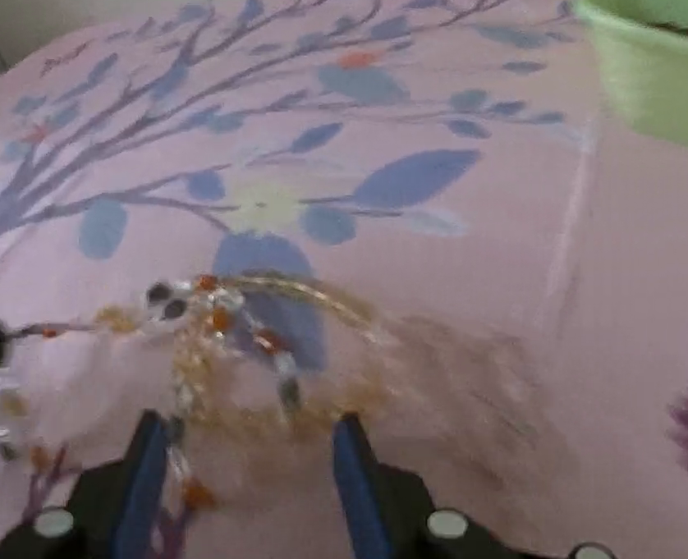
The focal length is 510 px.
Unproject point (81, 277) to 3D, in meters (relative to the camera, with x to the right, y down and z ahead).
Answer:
(-0.110, -0.002, 0.194)

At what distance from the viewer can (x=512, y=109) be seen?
22.3 centimetres

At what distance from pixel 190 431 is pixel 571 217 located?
0.148m

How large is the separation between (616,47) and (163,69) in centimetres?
30.4

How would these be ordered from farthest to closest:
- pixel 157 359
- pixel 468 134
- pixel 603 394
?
pixel 468 134 > pixel 157 359 > pixel 603 394

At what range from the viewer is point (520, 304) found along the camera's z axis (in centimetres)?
15.0

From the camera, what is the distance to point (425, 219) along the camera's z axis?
7.14 inches

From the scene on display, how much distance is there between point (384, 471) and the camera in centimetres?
9.7

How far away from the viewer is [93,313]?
17.9cm

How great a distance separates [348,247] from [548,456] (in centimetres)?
9.7

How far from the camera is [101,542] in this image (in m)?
0.066

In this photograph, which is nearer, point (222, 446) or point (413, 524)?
point (413, 524)

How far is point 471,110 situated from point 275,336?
147 millimetres

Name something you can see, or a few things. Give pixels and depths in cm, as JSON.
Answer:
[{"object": "jewelry", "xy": [240, 358], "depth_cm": 15.4}]

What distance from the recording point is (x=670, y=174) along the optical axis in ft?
0.587

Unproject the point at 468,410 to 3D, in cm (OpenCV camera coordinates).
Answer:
(3.4, 3.4, 13.0)

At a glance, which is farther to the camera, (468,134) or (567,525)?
(468,134)

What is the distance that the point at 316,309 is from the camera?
0.162 meters
